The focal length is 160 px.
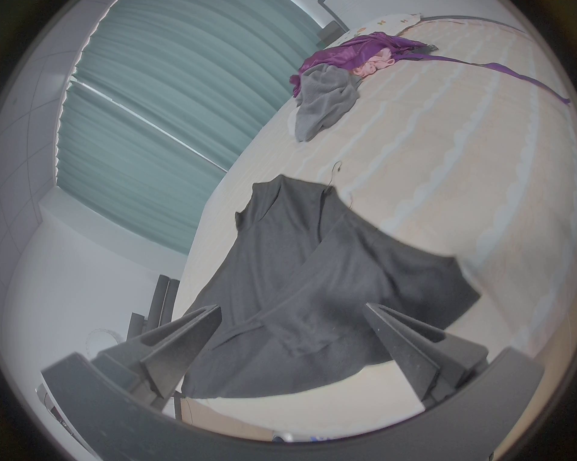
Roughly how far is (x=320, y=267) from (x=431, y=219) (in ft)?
0.396

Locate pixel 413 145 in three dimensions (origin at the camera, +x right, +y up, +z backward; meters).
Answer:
(0.152, 0.103, -0.145)

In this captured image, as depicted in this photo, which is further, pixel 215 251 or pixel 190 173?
pixel 190 173

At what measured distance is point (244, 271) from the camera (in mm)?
292

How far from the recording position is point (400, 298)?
100mm

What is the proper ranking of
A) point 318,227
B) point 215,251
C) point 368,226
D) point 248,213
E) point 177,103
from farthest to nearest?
point 177,103 → point 215,251 → point 248,213 → point 318,227 → point 368,226

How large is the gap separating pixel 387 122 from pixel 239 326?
1.321ft

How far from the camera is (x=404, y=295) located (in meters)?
0.099

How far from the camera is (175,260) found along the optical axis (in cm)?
214.4

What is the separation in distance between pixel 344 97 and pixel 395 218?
29.8 centimetres

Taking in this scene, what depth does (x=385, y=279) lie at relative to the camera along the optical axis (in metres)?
0.117

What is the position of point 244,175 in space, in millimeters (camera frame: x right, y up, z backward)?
(-194, 243, -663)

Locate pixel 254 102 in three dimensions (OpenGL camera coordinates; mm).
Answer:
(-305, 1149, -1151)

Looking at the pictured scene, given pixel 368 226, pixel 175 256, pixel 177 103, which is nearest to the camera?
pixel 368 226

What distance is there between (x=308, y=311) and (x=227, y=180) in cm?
106.2

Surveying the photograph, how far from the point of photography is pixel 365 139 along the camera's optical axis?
0.680 ft

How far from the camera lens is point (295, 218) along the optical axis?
0.241 metres

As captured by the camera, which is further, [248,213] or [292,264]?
[248,213]

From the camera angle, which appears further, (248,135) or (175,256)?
(175,256)

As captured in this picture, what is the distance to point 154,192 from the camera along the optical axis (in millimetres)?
1514

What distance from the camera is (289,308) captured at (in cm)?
17.3

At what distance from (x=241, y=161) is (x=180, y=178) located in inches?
41.99

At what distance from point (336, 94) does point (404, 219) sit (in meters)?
0.301
